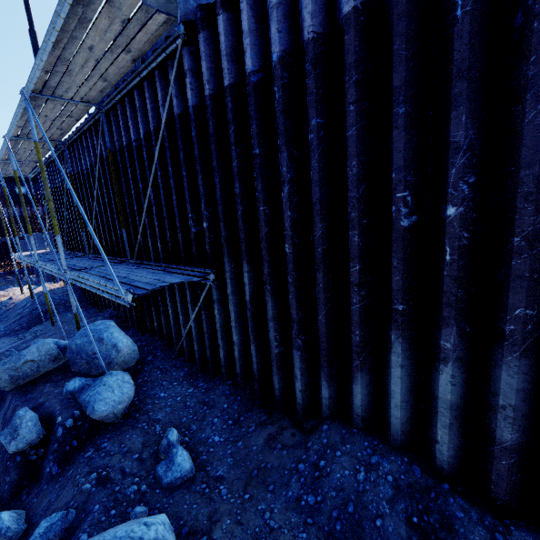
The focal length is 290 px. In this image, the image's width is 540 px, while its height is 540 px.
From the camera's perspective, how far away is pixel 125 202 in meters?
8.02

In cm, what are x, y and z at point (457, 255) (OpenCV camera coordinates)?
(175, -13, 270)

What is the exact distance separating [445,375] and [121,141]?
8.31 m

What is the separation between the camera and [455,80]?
2.48 meters

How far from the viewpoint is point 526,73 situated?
86.2 inches

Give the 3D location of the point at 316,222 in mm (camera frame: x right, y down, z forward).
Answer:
(599, -603, 3707)

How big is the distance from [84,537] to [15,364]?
4.56 metres

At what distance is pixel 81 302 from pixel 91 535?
36.0 feet

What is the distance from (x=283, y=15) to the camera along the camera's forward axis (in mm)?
3547

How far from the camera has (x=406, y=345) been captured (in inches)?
128

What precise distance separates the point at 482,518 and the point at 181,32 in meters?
7.37

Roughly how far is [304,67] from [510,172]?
251 centimetres

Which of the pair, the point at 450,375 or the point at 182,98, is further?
the point at 182,98

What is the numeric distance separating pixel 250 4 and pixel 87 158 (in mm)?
7566

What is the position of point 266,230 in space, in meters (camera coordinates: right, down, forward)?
(-0.04, -0.59, 4.38)

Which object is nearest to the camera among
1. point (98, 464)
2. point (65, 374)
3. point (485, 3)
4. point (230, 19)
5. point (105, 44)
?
point (485, 3)

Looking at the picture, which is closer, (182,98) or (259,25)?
(259,25)

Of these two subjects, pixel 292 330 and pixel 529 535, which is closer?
pixel 529 535

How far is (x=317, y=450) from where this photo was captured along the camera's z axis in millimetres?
3779

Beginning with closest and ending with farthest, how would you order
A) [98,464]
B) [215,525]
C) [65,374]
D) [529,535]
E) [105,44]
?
[529,535]
[215,525]
[98,464]
[105,44]
[65,374]

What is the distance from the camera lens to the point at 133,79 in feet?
20.4

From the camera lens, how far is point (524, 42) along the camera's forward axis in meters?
2.19

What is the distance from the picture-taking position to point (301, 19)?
344 centimetres
